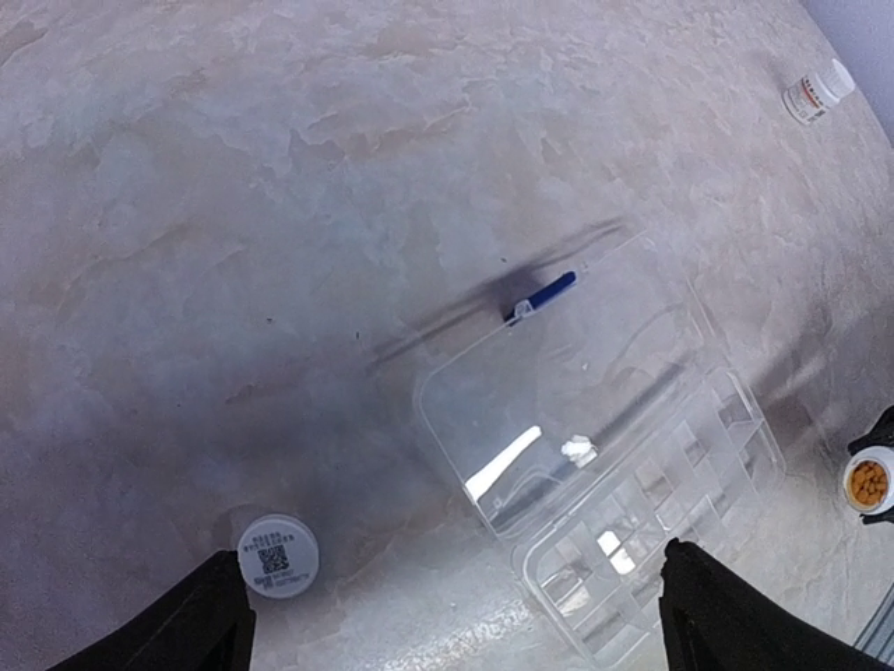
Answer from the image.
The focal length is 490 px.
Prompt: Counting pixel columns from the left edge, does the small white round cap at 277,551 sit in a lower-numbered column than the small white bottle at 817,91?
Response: Yes

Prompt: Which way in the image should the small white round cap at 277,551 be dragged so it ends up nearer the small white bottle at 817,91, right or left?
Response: Right

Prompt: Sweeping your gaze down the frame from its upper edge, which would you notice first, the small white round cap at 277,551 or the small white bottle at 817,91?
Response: The small white bottle

